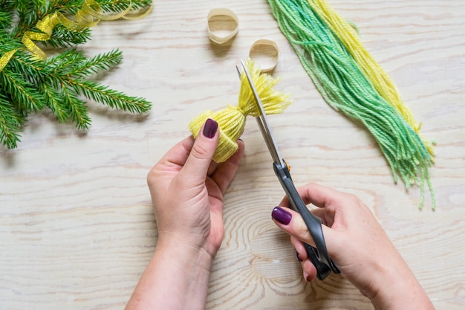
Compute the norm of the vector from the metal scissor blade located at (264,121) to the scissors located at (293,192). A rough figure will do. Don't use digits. Seven centimetres
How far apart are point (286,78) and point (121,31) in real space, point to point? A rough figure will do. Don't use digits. Seventeen centimetres
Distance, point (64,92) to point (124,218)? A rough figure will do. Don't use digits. Thirteen centimetres
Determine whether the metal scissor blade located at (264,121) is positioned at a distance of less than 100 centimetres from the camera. Yes
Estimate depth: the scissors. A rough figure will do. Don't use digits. Fifty-five centimetres
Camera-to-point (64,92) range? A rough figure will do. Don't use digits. Sixty centimetres
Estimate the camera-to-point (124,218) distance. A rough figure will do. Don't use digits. Sixty-two centimetres
